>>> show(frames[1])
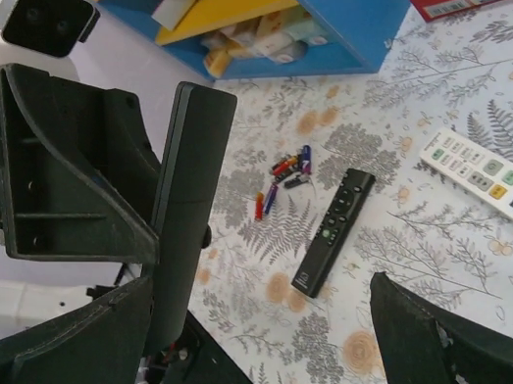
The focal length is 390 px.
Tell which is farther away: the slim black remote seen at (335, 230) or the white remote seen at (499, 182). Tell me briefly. The slim black remote is further away.
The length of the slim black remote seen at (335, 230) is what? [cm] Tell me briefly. It's 14.8 cm long.
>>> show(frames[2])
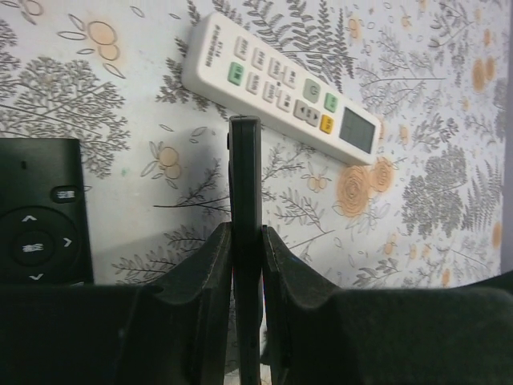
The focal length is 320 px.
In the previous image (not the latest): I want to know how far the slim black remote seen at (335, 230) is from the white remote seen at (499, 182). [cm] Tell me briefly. Straight line: 16.7 cm.
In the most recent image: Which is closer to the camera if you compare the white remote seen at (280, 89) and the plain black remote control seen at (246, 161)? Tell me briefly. The plain black remote control is closest.
